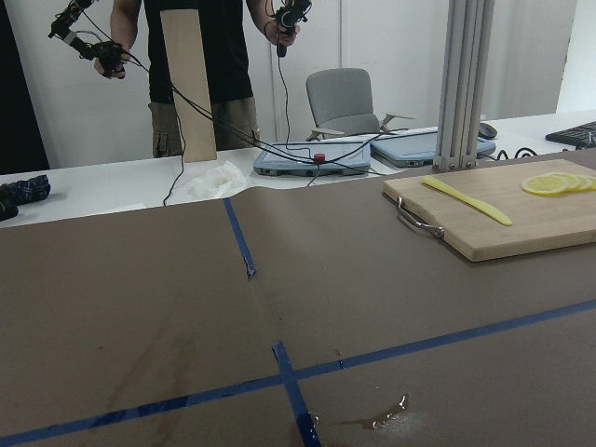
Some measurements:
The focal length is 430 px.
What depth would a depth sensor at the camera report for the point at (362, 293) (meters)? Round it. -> 0.43 m
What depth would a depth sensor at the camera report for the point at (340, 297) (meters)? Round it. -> 0.42 m
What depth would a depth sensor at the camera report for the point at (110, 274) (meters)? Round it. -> 0.48 m
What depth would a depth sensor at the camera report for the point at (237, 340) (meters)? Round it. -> 0.37 m
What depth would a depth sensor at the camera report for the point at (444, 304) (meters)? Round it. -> 0.40 m
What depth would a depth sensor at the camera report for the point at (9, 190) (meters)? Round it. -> 0.95 m
